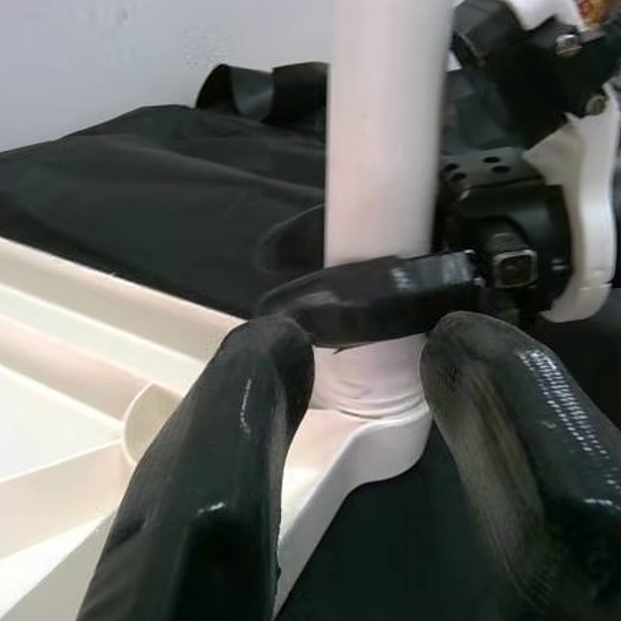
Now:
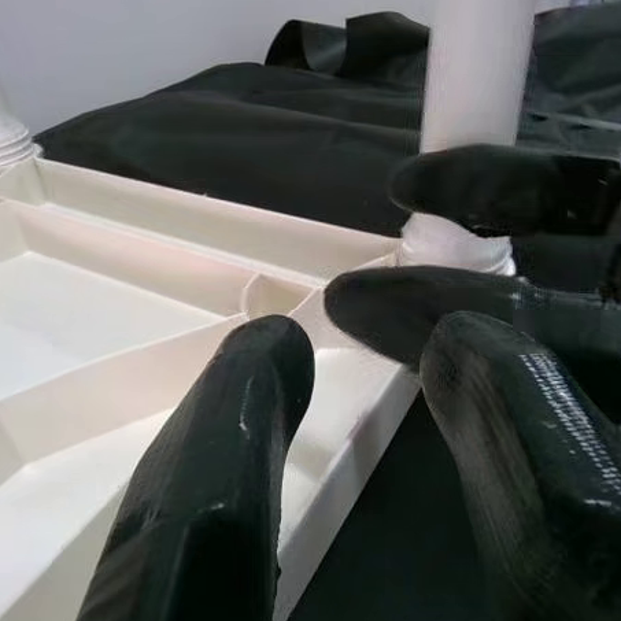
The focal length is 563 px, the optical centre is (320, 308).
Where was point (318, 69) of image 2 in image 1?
[247, 114]
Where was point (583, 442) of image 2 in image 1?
on the gripper
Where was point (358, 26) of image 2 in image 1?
[285, 75]
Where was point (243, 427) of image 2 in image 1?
on the gripper
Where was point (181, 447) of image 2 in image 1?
on the gripper
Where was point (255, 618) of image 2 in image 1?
on the gripper
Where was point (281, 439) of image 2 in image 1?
on the gripper
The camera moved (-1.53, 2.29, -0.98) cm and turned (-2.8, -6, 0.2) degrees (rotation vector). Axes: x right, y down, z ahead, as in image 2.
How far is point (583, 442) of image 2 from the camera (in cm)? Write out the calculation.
Same point in image 1: it moves with the camera, so can't triangulate
Estimated depth ≈ 6.1 cm
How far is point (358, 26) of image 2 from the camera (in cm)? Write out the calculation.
Same point in image 1: (285, 75)
Lens distortion: small
Corrected for the turn = (285, 75) rotated by (2.8, 6, -0.2) degrees = (343, 42)
Parallax in y = 42 - 26 = 16 px
Pixels from centre = 42 - 308 = -266 px
Depth = (focal length · move down - pixels from centre · move ahead) / parallax = (563 · 2.29 - (-266) · (-0.98)) / 16 = (1289.27 - 260.68) / 16 = 1028.59 / 16 = 64.3 cm
